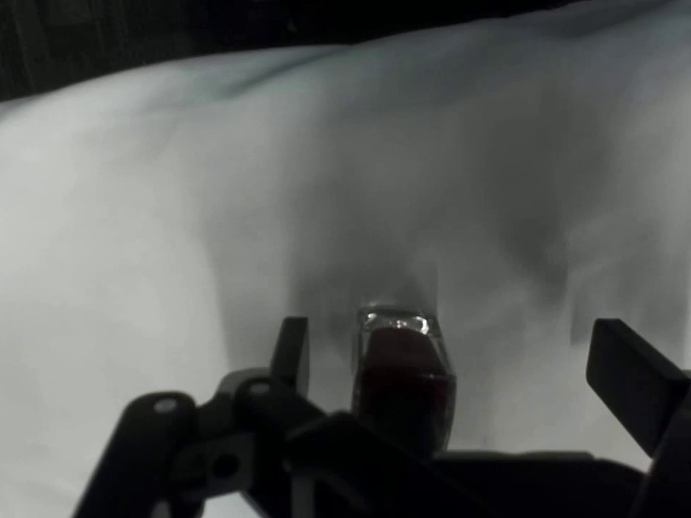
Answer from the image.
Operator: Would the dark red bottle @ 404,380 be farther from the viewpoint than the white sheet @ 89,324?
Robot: no
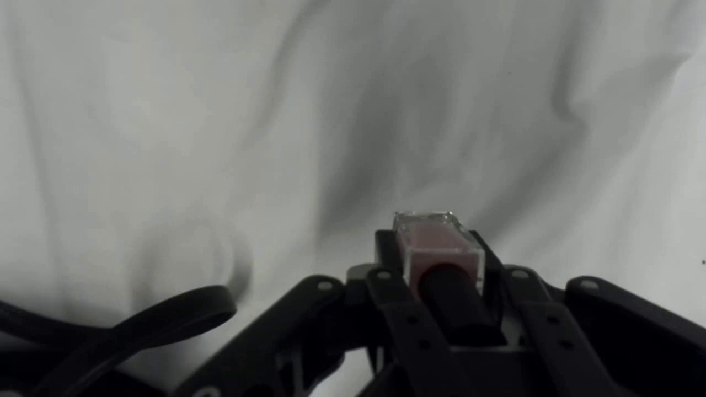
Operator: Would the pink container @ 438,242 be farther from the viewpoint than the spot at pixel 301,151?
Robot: no
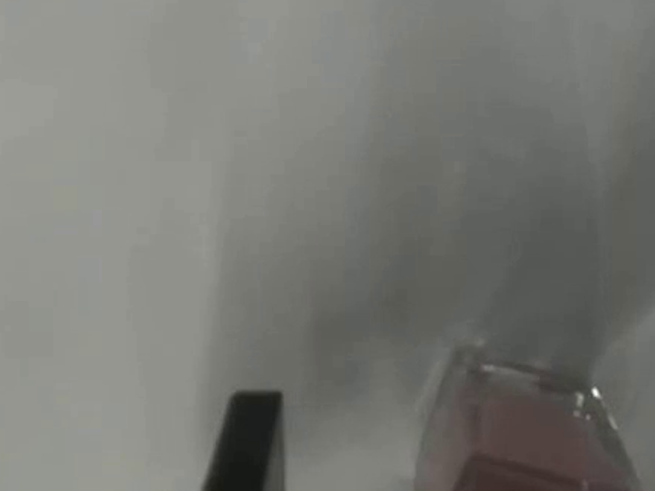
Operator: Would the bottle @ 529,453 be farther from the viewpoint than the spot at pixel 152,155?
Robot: no
